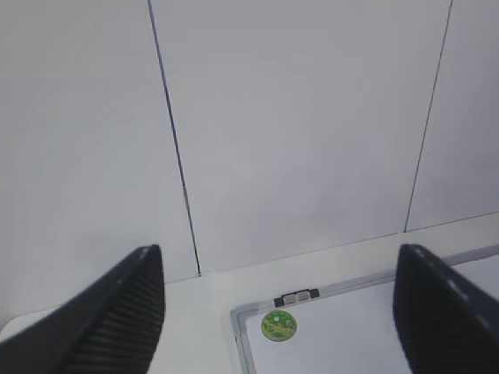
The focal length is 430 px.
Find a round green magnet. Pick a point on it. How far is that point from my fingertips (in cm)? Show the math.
Where the fingertips would meet: pixel (279, 276), depth ≈ 12.0 cm
Round green magnet: pixel (278, 323), depth ≈ 66.6 cm
Forward = object depth − fingertip depth = 66.6 − 12.0 = 54.6 cm
Right of the fingertips ≈ 0.8 cm
Down from the fingertips ≈ 21.6 cm
Straight-line distance = √(forward² + right² + down²) = √(54.6² + 0.8² + 21.6²) = 58.7 cm
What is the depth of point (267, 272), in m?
0.764
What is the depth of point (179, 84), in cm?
55.9
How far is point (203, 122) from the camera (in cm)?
59.8
